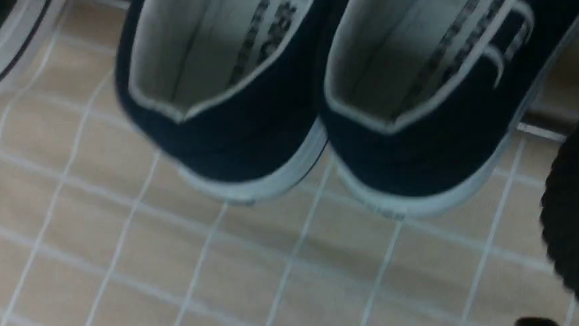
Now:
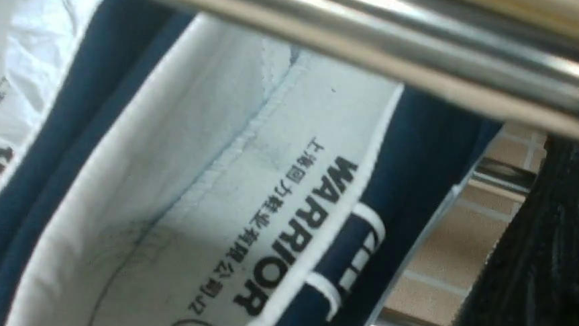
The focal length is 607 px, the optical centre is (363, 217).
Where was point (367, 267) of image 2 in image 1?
[522, 53]
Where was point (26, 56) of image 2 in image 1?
out of view
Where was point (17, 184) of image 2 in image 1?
[312, 11]
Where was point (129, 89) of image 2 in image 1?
out of view
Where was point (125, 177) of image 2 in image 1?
[369, 6]
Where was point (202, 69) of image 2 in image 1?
out of view
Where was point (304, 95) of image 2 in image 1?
out of view
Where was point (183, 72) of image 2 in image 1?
out of view
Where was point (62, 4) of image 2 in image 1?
out of view
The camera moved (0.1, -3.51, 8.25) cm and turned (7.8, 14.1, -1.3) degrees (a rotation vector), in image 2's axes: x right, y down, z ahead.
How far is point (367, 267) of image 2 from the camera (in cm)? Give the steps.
Match in image 1: (522, 53)
Lens distortion: small
With the camera's turn undone = (522, 53) rotated by (-7.8, -14.1, 1.3) degrees = (369, 145)
Shift in y = 145 - 267 = -122 px
Pixels from centre = 145 - 217 = -72 px
Depth = (focal length * move down - pixels from centre * move ahead) / shift = (607 * (-3.51) - (-72) * 8.25) / (-122) = (-2130.57 - (-594)) / (-122) = -1536.57 / (-122) = 12.6 cm
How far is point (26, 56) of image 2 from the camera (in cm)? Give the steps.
Match in image 1: out of view, so can't triangulate
Estimated depth: about 15.6 cm
